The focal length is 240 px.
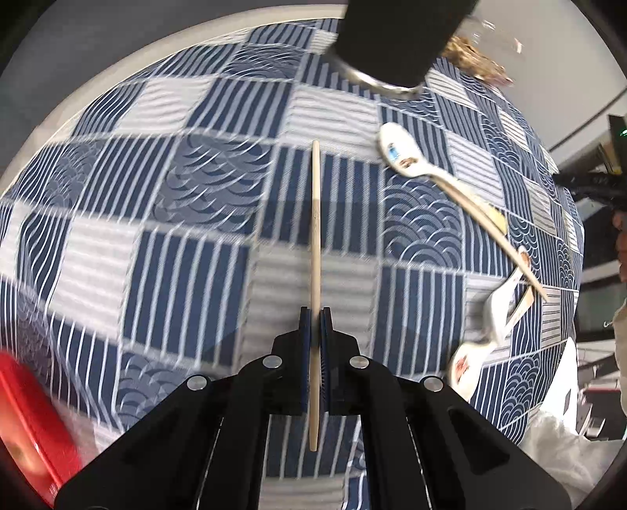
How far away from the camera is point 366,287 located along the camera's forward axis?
0.448ft

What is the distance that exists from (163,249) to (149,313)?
0.037 meters

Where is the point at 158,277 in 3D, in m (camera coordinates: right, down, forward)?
(-0.085, 0.012, 0.114)

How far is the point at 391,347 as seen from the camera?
131mm

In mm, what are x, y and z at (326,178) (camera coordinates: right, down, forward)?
(9, -49, 148)

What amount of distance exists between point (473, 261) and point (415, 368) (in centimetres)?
9.4

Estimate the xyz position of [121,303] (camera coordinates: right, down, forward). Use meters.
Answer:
(-0.110, 0.028, 0.106)

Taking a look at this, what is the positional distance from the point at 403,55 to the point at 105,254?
271 millimetres

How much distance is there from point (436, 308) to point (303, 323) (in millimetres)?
93

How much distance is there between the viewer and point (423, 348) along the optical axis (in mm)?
134

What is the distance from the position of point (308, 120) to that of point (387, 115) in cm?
7.3

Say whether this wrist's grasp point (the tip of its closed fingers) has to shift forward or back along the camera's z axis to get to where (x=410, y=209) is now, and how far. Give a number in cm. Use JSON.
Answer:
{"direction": "forward", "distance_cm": 2.5}

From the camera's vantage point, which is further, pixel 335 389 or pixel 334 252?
pixel 334 252

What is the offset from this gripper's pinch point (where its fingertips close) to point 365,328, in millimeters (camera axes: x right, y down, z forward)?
(30, 7, 0)

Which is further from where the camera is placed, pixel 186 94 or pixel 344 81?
pixel 344 81

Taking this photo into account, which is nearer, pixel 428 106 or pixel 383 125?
pixel 383 125

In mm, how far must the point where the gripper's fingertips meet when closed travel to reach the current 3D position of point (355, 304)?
26

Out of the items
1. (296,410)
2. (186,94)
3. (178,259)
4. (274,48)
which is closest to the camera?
(296,410)

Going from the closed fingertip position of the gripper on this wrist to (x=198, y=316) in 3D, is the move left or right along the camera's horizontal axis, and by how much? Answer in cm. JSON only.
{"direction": "left", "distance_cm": 6.0}

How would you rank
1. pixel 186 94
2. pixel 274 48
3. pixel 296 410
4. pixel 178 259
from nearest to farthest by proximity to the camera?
pixel 296 410 → pixel 178 259 → pixel 186 94 → pixel 274 48

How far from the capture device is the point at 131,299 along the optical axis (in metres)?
0.108

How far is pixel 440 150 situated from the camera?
7.09 inches

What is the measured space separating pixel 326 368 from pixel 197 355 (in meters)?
0.074

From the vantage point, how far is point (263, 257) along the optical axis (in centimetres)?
12.9

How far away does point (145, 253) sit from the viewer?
0.380 feet

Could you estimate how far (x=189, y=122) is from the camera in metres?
0.140

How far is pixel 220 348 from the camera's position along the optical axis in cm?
11.3
